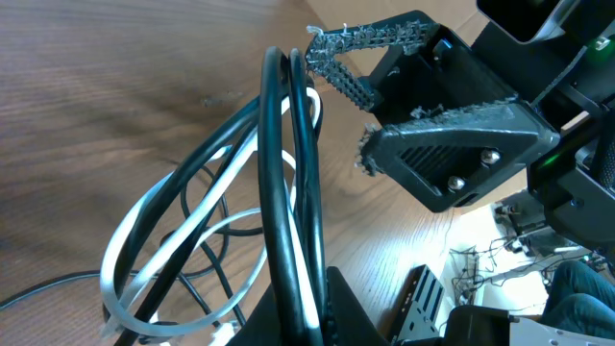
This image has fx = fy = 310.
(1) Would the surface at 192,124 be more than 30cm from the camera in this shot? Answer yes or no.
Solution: yes
